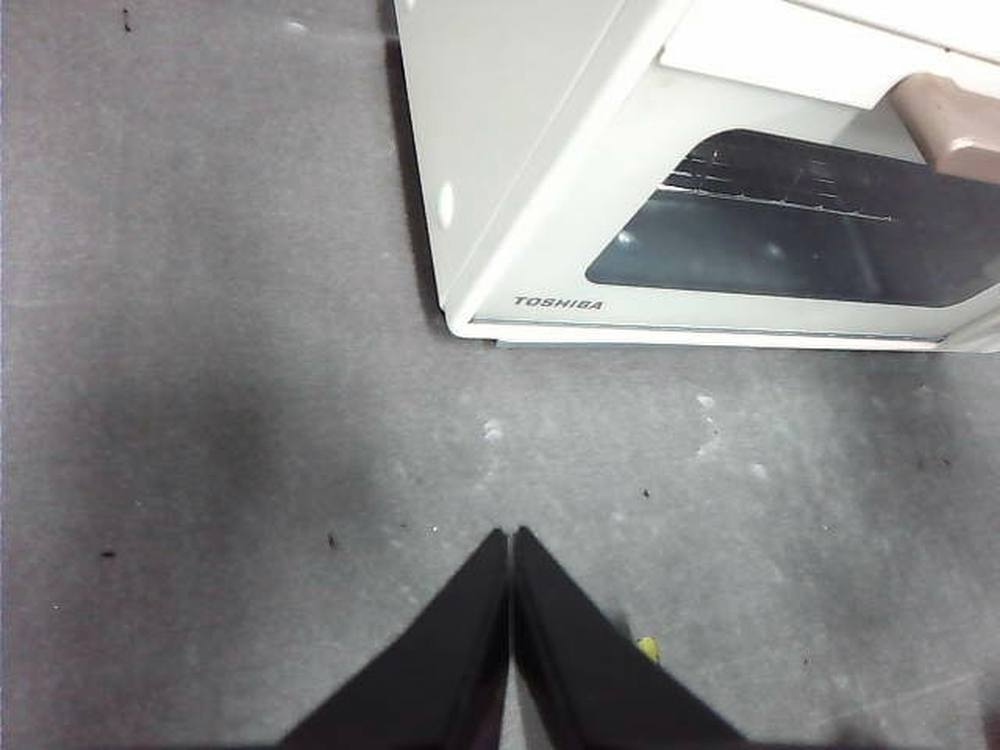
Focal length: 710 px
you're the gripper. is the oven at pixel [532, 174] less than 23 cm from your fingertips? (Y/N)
Y
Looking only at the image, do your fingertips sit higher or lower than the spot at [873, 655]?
higher
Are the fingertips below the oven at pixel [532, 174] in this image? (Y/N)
Y
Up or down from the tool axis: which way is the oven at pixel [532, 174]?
up
